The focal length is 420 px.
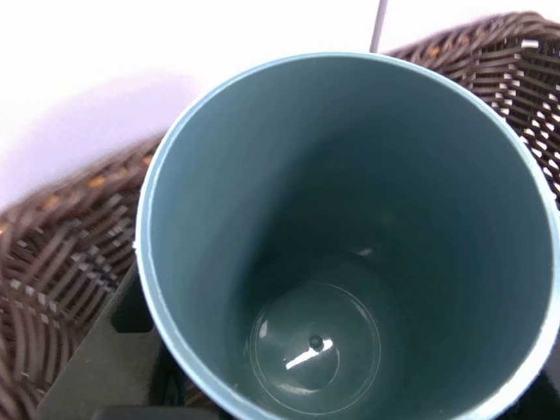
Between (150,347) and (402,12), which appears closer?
(150,347)

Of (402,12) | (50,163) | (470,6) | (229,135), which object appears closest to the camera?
(229,135)

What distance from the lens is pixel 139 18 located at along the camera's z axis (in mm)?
131

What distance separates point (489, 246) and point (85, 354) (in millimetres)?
91

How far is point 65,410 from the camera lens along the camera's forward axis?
0.241 feet

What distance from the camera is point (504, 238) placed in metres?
0.091

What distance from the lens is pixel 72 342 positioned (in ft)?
0.514

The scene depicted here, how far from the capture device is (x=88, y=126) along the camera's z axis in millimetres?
147

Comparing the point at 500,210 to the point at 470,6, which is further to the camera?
the point at 470,6

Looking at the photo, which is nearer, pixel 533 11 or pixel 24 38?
pixel 24 38

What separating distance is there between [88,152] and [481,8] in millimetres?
199

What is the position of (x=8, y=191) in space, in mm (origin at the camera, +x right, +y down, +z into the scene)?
(-95, -7, 149)

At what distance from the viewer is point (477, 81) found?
22.8cm

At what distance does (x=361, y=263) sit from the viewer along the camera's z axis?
164 millimetres

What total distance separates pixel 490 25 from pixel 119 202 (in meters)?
0.200

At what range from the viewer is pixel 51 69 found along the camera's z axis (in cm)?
12.8

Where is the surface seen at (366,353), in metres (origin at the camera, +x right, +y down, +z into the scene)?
(0.033, 0.055, 0.159)

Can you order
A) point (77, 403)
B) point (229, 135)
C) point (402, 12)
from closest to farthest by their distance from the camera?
1. point (77, 403)
2. point (229, 135)
3. point (402, 12)

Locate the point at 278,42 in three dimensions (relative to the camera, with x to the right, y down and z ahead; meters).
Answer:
(-0.001, -0.065, 0.164)

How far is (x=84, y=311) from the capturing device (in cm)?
16.6

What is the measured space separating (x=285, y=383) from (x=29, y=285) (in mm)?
97

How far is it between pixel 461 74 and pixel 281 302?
5.93 inches

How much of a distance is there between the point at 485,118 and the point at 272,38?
0.320ft
